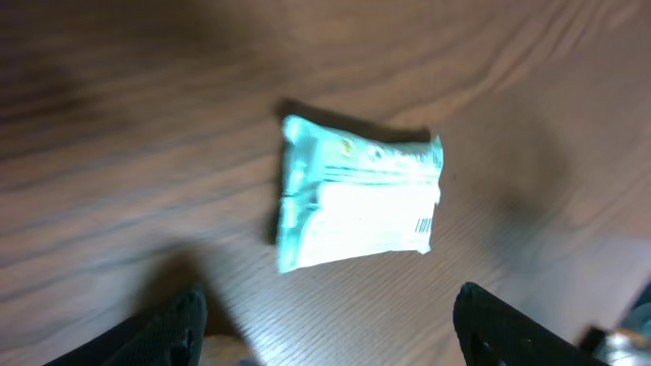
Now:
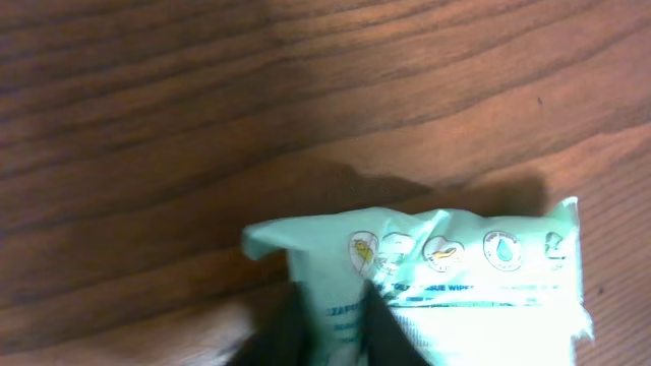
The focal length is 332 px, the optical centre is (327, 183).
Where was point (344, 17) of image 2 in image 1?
[326, 30]
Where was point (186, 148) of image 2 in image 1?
[252, 102]
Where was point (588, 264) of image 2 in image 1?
[447, 164]
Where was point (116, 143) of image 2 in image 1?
[217, 100]
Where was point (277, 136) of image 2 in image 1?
[296, 95]
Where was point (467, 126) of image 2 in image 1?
[387, 89]
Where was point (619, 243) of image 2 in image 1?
[462, 152]
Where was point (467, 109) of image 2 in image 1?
[387, 80]
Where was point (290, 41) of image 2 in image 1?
[300, 43]
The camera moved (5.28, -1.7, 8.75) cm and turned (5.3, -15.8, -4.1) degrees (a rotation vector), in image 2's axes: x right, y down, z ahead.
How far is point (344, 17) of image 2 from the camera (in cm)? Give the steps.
In image 1: (326, 30)
Lens distortion: small
Corrected for the turn = (326, 30) rotated by (-5.3, 15.8, 4.1) degrees = (428, 64)
Parallax in x = 428 − 344 = 84 px
Pixels from centre = 428 − 327 = 101 px
Depth = (focal length × move right − pixels from centre × move ahead) ÷ parallax = (332 × 5.28 − 101 × 8.75) ÷ 84 = (1752.96 − 883.75) ÷ 84 = 869.21 ÷ 84 = 10.3 cm
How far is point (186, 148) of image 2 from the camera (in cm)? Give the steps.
In image 1: (252, 102)
Lens distortion: small
Corrected for the turn = (252, 102) rotated by (-5.3, 15.8, 4.1) degrees = (350, 134)
Parallax in x = 350 − 186 = 164 px
Pixels from centre = 350 − 327 = 23 px
Depth = (focal length × move right − pixels from centre × move ahead) ÷ parallax = (332 × 5.28 − 23 × 8.75) ÷ 164 = (1752.96 − 201.25) ÷ 164 = 1551.71 ÷ 164 = 9.5 cm
